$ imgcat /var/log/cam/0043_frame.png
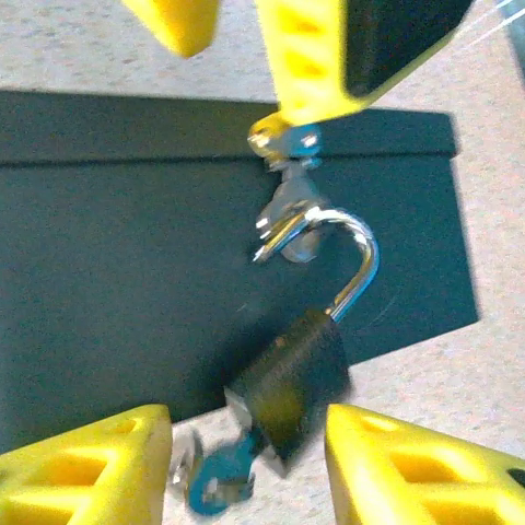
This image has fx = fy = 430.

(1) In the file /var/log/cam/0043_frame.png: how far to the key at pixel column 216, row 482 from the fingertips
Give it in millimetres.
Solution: roughly 14 millimetres
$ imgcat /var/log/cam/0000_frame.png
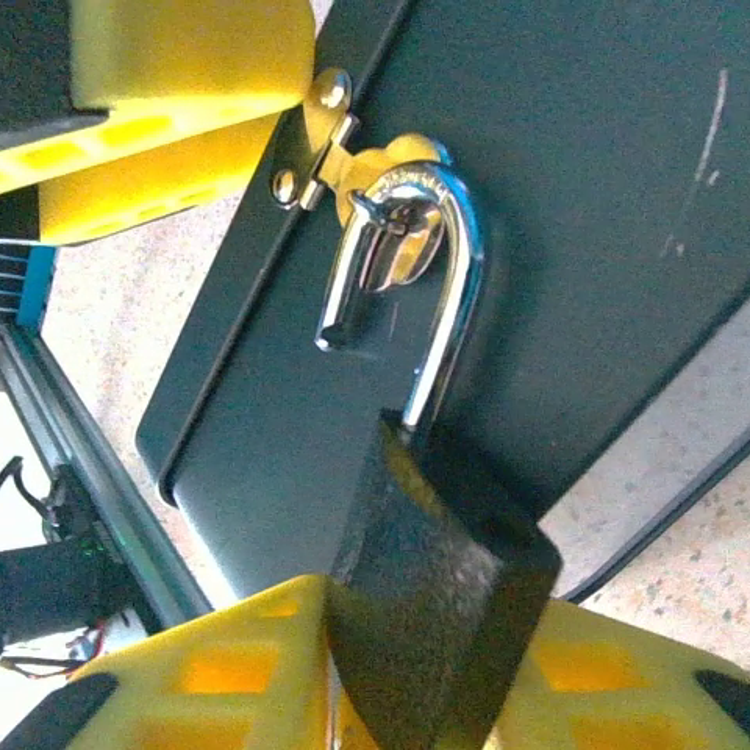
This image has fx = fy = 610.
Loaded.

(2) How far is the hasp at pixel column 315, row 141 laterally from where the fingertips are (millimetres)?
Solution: 13 millimetres to the left
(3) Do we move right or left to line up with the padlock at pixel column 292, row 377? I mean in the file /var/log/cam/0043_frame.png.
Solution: right
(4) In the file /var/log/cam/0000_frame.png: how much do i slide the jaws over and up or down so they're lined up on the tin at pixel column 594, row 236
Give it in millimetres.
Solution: 21 millimetres to the right, 57 millimetres up
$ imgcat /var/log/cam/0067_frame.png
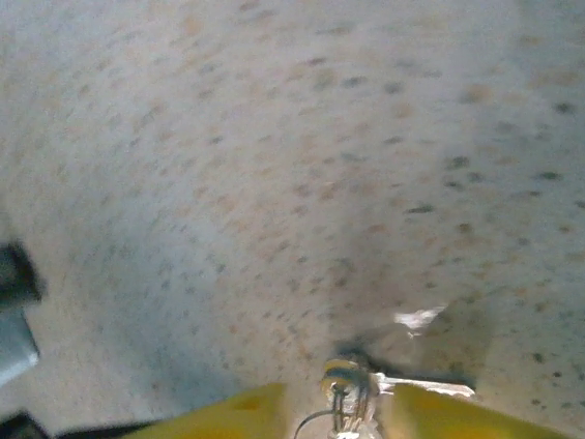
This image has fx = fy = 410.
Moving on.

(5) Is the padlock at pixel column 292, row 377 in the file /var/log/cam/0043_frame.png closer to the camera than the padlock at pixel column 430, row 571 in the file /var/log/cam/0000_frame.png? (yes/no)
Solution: no
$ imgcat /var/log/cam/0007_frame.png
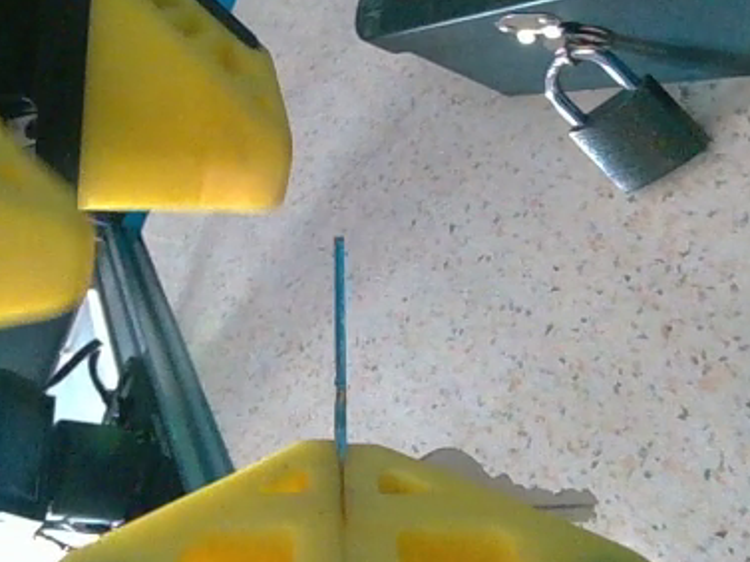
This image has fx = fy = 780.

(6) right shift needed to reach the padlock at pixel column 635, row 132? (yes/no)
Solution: yes
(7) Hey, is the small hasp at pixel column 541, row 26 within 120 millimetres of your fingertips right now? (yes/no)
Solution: no
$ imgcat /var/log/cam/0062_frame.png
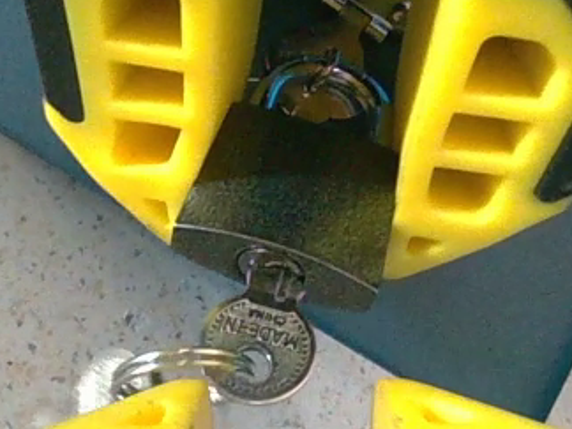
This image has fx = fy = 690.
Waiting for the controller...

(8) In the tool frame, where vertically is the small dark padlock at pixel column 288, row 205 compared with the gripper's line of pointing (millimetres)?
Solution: 20 millimetres up
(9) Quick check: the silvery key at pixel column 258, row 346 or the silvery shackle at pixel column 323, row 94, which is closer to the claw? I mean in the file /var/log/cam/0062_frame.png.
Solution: the silvery key
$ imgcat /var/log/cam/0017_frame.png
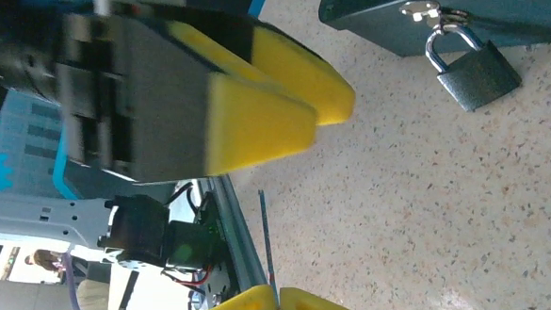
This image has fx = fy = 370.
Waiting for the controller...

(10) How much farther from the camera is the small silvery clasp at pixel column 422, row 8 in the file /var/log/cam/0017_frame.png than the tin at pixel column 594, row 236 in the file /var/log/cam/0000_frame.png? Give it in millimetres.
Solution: 116 millimetres
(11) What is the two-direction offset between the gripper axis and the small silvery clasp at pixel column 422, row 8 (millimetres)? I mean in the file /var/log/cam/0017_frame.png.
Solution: 72 millimetres to the right, 63 millimetres up
